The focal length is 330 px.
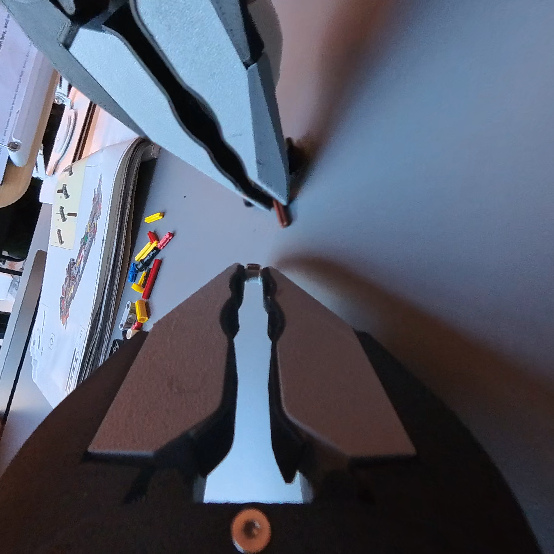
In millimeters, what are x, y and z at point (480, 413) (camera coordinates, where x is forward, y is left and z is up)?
(97, -58, -40)

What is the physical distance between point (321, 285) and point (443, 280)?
1.86 inches

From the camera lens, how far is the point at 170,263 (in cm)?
23.1

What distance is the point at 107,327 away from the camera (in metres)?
0.266

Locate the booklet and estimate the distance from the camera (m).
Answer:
(82, 277), 0.311 m

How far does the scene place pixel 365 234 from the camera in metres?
0.137

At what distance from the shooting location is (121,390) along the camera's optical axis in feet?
0.239

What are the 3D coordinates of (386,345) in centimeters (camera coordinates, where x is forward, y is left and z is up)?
(11.9, -3.9, -2.6)

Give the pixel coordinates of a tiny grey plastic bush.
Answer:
[252, 268]

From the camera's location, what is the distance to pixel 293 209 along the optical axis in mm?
166

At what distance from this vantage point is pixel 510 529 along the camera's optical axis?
5.3cm

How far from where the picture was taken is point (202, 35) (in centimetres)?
11.0

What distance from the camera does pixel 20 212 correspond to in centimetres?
167.2

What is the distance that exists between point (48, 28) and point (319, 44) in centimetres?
12.5
